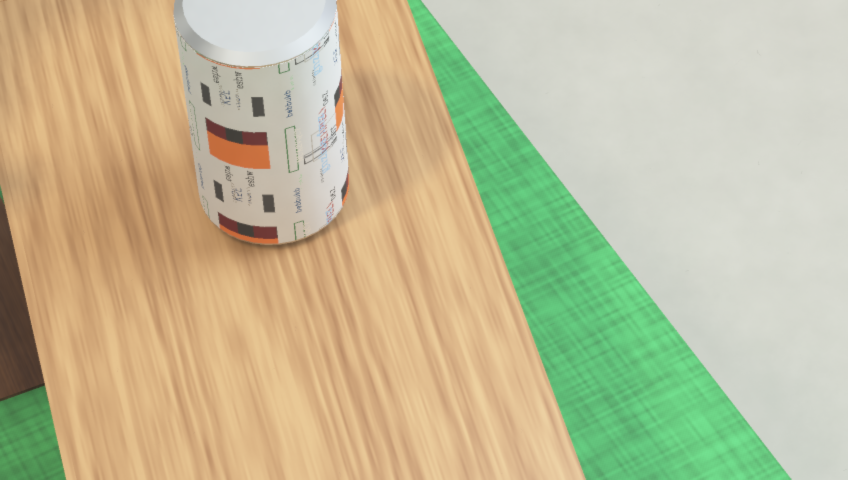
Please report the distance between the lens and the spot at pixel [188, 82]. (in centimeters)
107.5 cm.
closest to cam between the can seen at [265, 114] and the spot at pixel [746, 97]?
The can seen at [265, 114].
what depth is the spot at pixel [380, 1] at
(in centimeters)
122.6 cm.
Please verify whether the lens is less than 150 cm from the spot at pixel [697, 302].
No.
